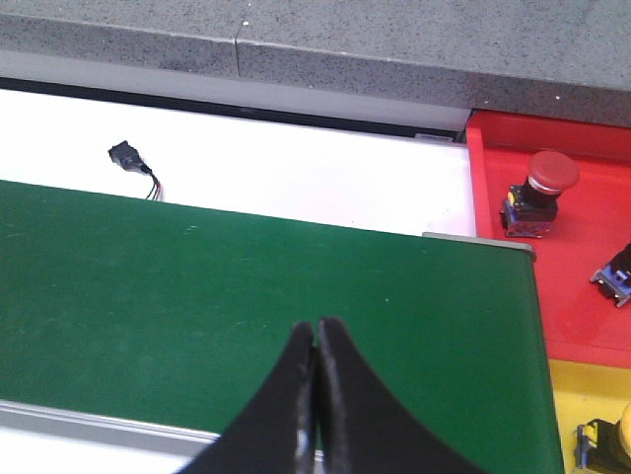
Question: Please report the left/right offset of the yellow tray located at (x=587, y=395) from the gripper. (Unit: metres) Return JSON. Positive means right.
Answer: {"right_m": 0.185}

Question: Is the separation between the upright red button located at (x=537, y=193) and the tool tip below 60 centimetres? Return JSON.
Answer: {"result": true}

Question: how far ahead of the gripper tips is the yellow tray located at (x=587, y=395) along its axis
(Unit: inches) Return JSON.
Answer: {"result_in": 6.7}

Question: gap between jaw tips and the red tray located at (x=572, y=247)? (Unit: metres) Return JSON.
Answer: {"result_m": 0.362}

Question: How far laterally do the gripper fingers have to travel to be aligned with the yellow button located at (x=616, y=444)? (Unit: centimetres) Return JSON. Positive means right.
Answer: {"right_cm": 17.1}

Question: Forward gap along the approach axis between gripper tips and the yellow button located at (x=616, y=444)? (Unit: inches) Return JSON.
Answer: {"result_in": 4.5}

